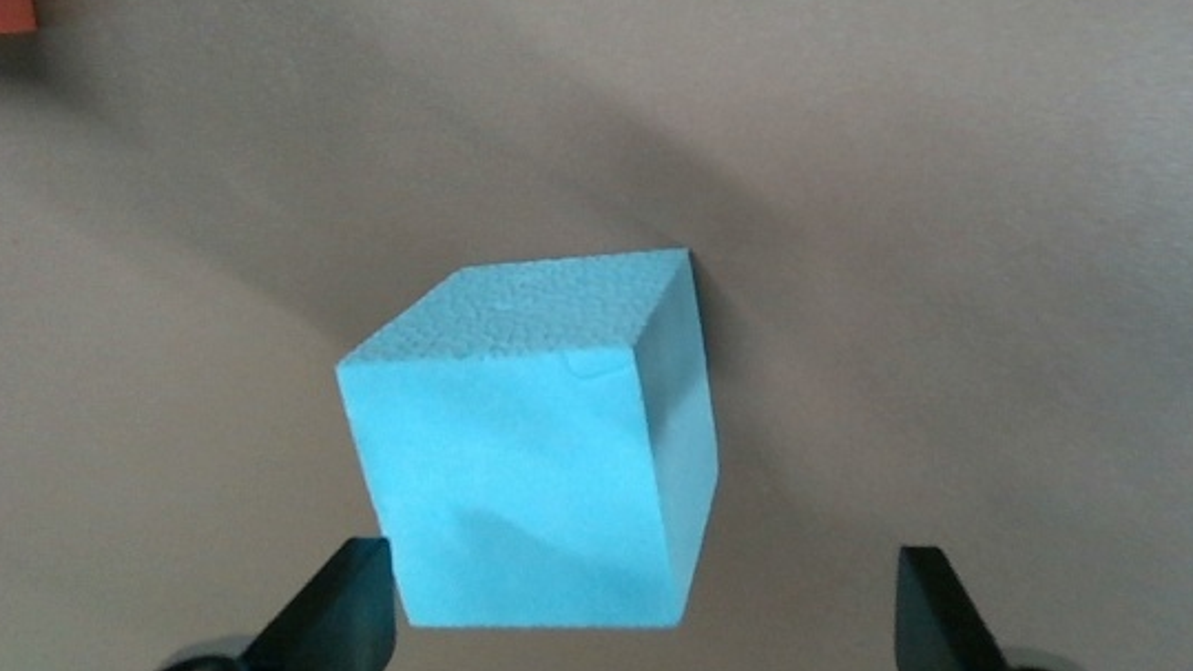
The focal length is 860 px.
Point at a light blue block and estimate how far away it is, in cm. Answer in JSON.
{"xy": [532, 408], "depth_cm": 15.8}
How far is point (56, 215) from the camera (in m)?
0.225
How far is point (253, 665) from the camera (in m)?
0.114
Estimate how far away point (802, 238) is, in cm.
20.1
